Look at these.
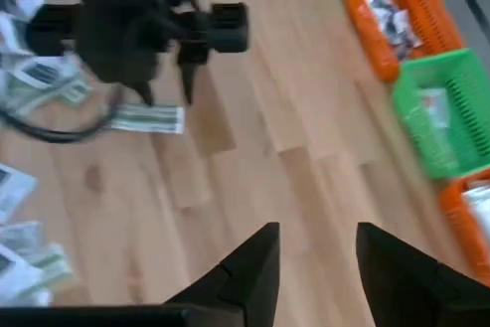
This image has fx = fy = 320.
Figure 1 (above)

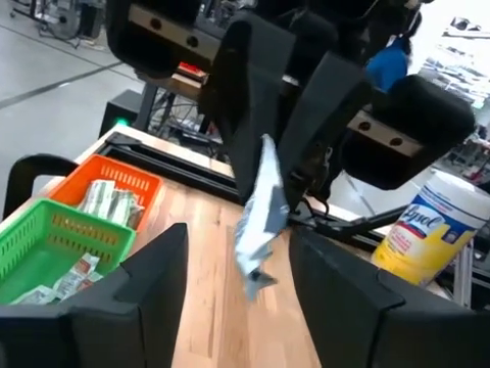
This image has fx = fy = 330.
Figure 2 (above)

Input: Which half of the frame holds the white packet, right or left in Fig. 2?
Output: left
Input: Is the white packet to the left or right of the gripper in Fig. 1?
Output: left
